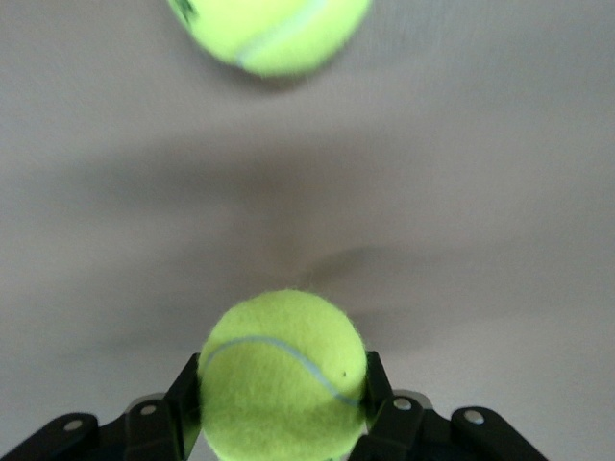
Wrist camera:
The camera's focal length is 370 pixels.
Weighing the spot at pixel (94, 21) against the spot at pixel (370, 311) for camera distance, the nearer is the spot at pixel (94, 21).
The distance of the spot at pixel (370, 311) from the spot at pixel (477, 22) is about 135 mm.
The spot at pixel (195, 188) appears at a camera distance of 166 mm.
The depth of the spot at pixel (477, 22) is 142 mm.
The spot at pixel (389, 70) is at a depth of 148 mm.
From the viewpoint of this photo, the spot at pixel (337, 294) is 186 mm away.
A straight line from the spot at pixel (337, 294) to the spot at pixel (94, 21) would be 155 mm long.
